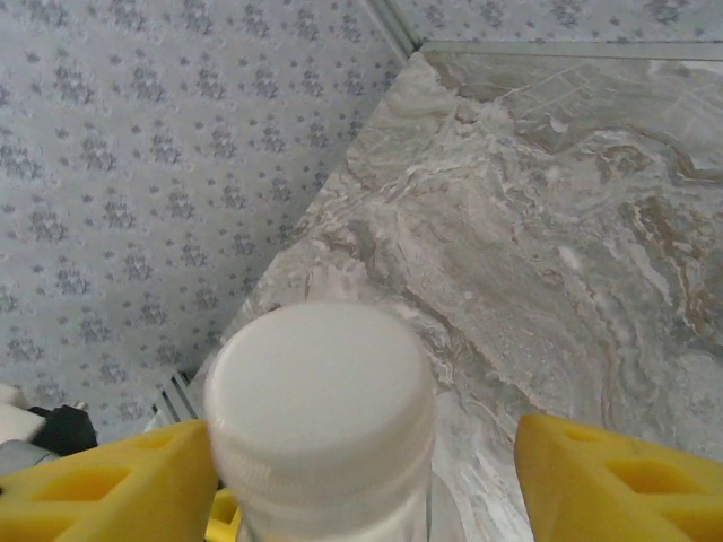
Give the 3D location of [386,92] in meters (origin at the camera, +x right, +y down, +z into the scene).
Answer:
(0.042, -0.313, 0.766)

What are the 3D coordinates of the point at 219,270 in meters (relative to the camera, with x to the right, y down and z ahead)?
(-0.248, -0.002, 0.762)

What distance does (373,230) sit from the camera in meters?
0.640

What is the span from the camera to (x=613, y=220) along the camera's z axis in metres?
0.444

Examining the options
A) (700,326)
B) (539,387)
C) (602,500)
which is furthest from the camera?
(539,387)

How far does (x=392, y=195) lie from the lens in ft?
2.124

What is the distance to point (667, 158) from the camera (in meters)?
0.439

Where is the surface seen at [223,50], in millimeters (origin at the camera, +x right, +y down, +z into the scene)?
(-203, -321, 634)

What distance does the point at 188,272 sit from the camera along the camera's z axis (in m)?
0.726

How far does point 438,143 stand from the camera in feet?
2.087

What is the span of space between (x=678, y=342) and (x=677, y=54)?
33.1cm

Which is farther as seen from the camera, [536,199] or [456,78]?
[456,78]

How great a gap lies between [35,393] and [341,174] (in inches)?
22.66

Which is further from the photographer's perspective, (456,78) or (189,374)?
(189,374)

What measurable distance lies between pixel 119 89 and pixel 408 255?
17.27 inches

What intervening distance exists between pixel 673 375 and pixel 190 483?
40.6 cm

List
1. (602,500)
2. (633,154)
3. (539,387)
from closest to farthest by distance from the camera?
(602,500)
(539,387)
(633,154)

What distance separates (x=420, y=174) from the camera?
63.2 centimetres

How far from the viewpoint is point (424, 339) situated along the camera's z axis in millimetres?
515

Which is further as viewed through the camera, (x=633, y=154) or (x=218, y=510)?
(x=633, y=154)

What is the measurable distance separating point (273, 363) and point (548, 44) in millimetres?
679

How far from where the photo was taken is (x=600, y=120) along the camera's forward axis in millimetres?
500

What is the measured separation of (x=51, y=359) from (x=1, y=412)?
0.632m
